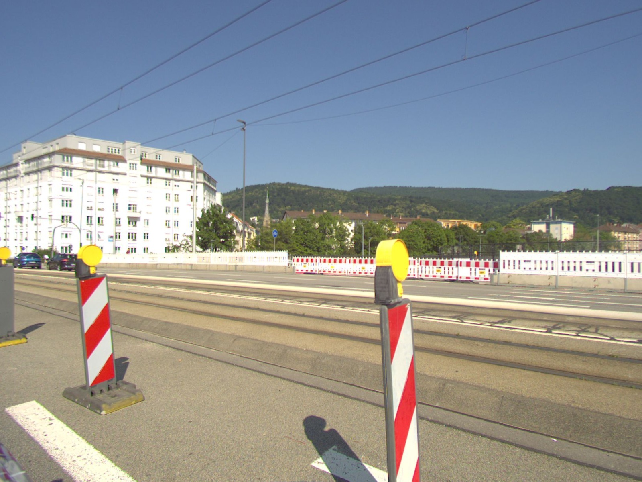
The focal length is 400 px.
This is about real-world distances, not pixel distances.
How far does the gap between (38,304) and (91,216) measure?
245 ft

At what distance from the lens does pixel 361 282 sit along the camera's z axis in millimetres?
19555

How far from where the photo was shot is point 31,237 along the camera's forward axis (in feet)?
249

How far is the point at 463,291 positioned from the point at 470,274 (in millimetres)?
7346

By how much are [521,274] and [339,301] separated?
35.8 ft

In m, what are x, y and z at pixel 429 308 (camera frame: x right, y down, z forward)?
(2.27, 1.39, 8.57)

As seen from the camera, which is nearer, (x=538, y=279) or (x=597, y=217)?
(x=538, y=279)

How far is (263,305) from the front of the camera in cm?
903

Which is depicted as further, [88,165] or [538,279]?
[88,165]

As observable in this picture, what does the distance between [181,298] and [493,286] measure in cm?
1331

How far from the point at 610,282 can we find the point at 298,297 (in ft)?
40.4

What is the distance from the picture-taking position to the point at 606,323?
687 cm

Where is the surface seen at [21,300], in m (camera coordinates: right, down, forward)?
(-8.50, 1.64, 10.96)

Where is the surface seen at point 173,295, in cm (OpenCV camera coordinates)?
(-417, 148, 1112)

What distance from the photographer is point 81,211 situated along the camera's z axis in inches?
2907

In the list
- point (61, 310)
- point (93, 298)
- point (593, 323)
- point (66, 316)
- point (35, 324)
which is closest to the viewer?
point (593, 323)

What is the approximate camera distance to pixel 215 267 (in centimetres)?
3108

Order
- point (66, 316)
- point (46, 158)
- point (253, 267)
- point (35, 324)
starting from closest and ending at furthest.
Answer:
point (35, 324), point (66, 316), point (253, 267), point (46, 158)

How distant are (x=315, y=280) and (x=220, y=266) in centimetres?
1267

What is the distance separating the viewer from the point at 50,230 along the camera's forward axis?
71.9m

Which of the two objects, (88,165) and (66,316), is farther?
(88,165)

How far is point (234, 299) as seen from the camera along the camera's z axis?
9.91 m

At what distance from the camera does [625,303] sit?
1159 cm
